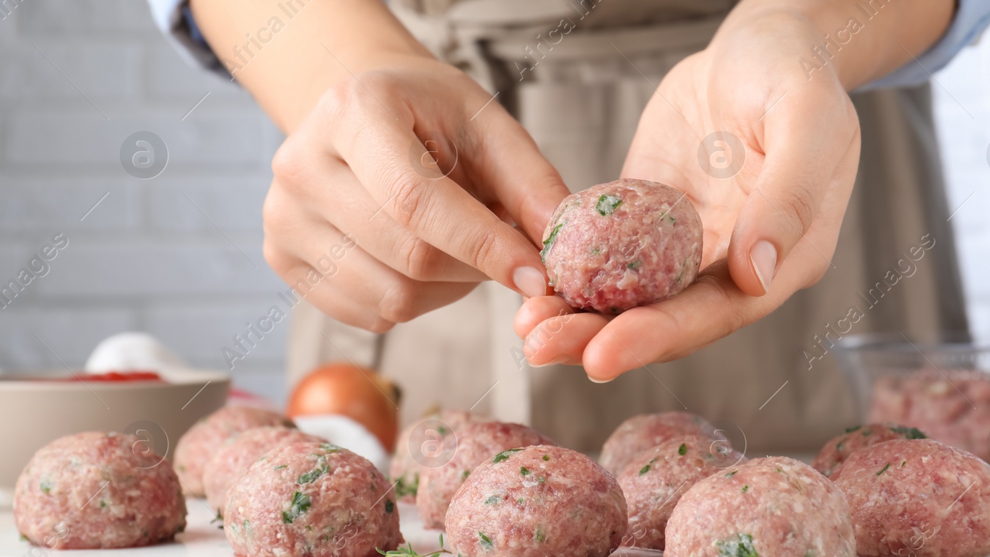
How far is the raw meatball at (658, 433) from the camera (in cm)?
81.9
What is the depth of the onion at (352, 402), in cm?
100.3
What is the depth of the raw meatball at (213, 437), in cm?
87.4
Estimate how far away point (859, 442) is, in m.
0.788
